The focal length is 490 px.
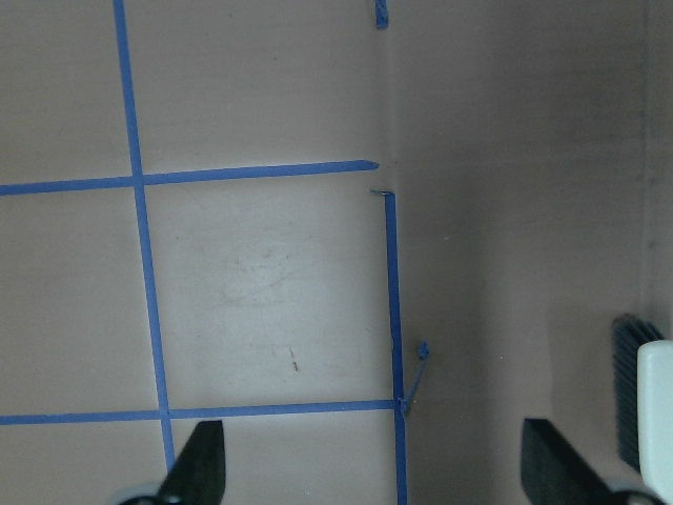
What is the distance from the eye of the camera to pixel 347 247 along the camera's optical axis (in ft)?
1.544

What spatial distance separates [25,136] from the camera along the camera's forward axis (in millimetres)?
466

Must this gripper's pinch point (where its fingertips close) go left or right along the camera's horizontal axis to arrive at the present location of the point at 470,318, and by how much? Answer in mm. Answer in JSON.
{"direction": "right", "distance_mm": 116}

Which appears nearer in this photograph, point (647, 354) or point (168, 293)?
point (647, 354)

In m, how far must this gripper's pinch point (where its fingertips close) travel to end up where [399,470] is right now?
0.381

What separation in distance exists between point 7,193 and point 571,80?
0.544 m

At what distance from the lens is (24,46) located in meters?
0.454

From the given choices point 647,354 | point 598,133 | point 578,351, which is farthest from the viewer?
point 578,351

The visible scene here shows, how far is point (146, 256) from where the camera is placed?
47.8 centimetres

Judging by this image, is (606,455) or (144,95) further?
(606,455)

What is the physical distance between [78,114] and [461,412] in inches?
18.59

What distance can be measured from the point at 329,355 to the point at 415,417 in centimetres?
10.8

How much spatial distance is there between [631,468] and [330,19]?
1.741ft

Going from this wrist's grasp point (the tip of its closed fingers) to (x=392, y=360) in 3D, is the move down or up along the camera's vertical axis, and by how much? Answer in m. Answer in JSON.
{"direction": "down", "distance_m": 0.048}

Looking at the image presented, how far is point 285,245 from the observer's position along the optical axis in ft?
1.550

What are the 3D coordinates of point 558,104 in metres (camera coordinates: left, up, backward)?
(-0.201, 0.137, -0.446)

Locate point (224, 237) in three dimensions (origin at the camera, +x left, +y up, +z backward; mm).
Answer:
(111, 17, -473)

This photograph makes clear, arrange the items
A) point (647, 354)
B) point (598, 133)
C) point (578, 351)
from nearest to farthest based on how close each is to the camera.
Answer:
point (647, 354)
point (598, 133)
point (578, 351)

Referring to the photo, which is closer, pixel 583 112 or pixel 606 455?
pixel 583 112

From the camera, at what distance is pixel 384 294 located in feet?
1.561

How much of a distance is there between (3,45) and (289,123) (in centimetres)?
27.9

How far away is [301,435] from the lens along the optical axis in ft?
1.637

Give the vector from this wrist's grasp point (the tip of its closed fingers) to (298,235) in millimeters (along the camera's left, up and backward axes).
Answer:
(52, 76, -310)

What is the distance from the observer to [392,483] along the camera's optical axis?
0.503m

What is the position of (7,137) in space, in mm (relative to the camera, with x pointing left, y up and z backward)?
(318, 113, -467)

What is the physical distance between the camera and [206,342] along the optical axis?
1.603 ft

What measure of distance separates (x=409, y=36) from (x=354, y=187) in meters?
0.145
